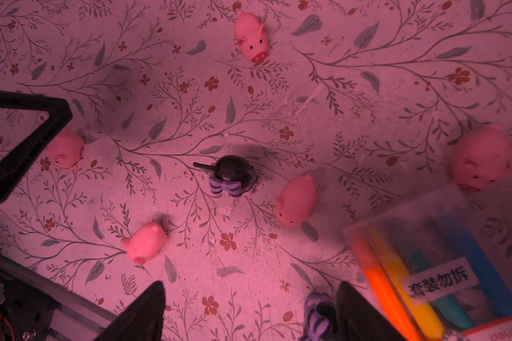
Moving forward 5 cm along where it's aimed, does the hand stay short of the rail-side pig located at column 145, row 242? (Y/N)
Y
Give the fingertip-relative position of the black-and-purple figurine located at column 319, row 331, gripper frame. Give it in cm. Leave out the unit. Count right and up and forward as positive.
[+4.8, -6.8, +2.1]
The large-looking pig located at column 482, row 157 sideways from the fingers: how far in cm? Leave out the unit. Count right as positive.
+17.9
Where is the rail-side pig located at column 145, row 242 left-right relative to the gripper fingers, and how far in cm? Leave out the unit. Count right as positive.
-10.5
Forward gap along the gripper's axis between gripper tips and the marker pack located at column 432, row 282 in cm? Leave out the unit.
4.7
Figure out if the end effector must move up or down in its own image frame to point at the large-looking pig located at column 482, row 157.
up
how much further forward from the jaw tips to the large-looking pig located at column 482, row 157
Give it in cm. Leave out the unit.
8.5
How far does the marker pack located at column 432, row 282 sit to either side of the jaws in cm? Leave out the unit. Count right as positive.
+14.3
